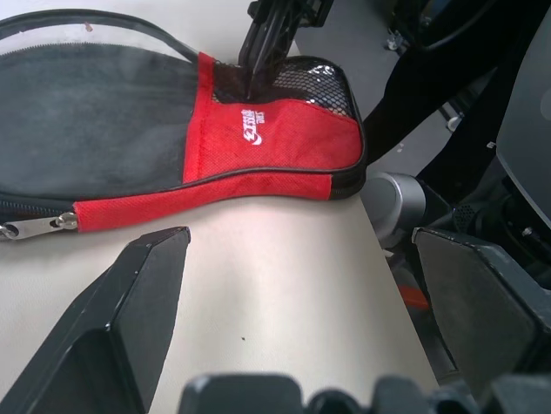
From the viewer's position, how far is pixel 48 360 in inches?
2.17

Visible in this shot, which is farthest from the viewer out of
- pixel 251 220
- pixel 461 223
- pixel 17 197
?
pixel 461 223

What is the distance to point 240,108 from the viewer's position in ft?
0.779

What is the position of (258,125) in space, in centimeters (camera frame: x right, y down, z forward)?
(-1.1, -5.4, 22.9)

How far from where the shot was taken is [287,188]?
21.7 centimetres

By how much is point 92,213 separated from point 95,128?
60mm

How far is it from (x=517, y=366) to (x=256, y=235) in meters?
0.159

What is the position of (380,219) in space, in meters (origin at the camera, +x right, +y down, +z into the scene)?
(0.124, 0.015, 0.404)

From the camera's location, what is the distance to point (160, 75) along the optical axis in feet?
0.760

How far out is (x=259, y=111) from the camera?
0.239 m

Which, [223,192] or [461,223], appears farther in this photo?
[461,223]

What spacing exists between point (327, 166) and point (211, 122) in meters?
0.080

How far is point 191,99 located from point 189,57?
0.116ft

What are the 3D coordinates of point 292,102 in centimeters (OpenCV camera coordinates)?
(1.2, -7.5, 24.6)

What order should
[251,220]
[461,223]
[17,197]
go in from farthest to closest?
[461,223] > [251,220] > [17,197]

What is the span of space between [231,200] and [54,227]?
9.9cm

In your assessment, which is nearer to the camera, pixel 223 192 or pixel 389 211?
pixel 223 192

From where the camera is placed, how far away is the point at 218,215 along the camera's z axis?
0.215 m

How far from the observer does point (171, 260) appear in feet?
0.286

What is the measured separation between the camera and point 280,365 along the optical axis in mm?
172

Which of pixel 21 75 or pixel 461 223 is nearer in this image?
pixel 21 75

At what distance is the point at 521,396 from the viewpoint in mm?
51
